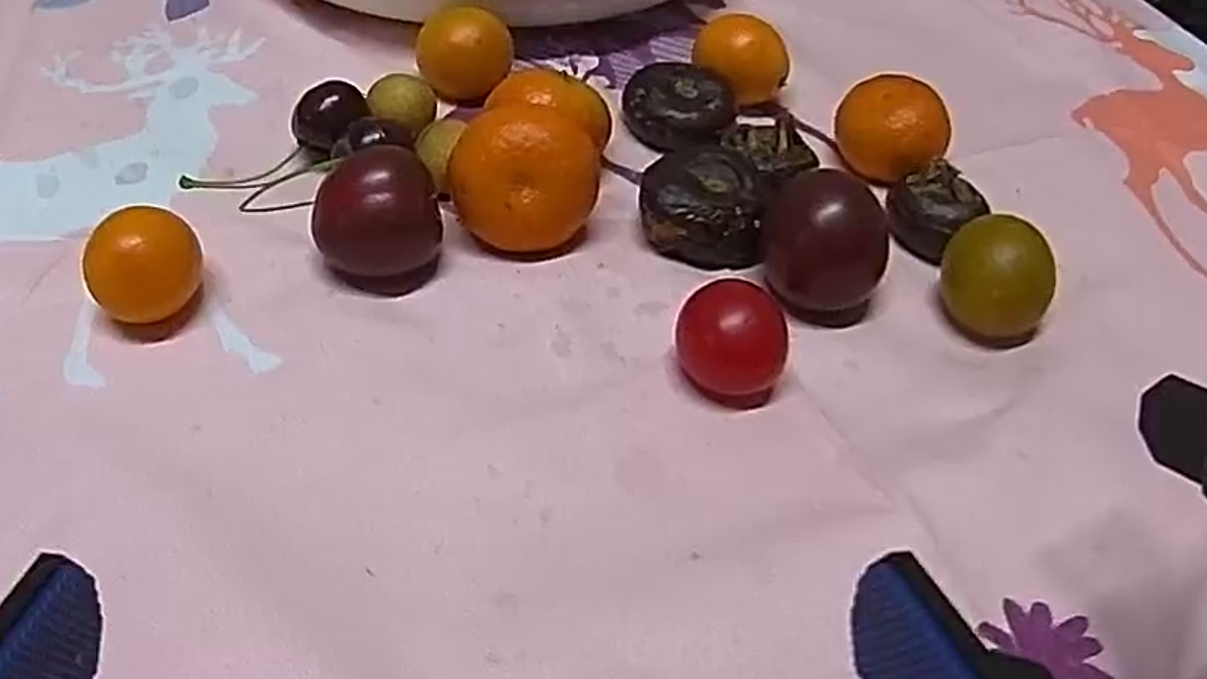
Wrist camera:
Q: Which arrow key, right or left, moves a cursor on this image from the greenish-brown round fruit at (999,265) toward the red cherry tomato at (731,326)?
A) left
B) right
A: A
Q: After turning the image a quarter turn clockwise, would the orange at (524,178) sit below or above the red cherry tomato at (731,326)?
A) above
B) below
A: A
Q: To get the greenish-brown round fruit at (999,265) out of the picture by the longest sideways route, do I slide it right or left?
A) left
B) right
A: A
